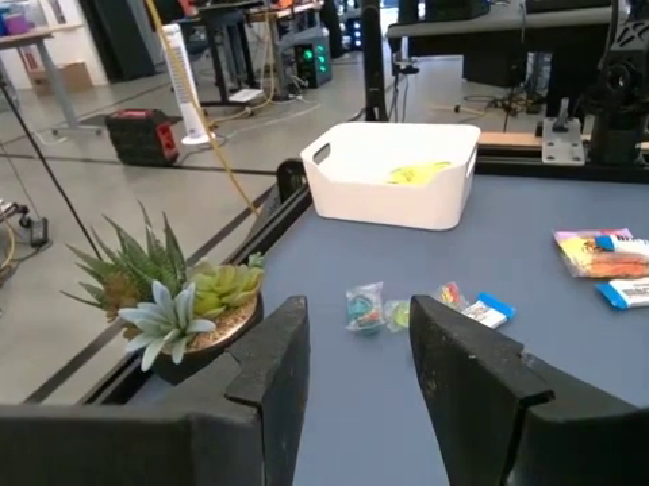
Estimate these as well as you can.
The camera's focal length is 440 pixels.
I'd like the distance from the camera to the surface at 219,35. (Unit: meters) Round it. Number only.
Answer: 4.33
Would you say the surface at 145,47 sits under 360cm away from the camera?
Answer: No.
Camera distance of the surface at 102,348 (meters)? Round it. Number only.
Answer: 1.65
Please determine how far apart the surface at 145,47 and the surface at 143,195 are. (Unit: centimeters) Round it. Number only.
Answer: 366
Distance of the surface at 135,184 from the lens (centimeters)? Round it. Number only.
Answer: 304
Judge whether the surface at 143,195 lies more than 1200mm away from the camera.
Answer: Yes.
